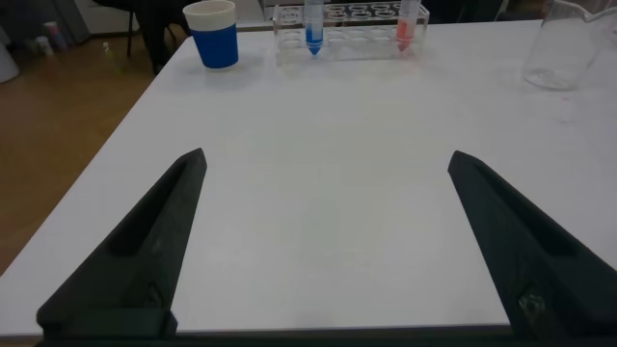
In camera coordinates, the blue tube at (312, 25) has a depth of 19 inches.
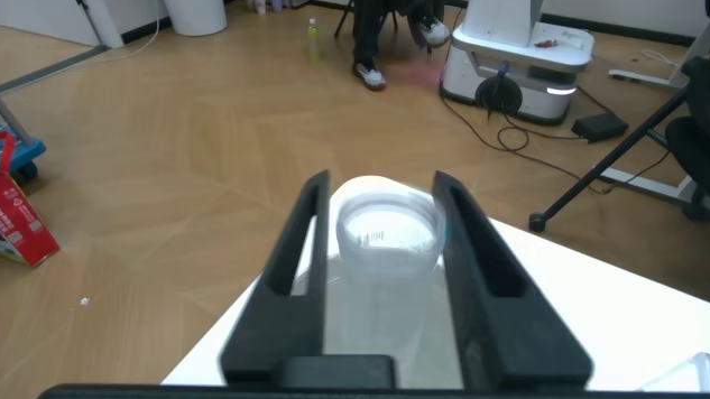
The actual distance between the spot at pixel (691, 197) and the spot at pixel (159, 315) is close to 69 inches.
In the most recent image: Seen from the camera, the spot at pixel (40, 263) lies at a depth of 42 inches.
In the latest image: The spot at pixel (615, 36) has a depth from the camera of 95 inches.
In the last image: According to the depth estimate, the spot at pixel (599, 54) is 87 inches from the camera.
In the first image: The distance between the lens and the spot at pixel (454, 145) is 14 inches.
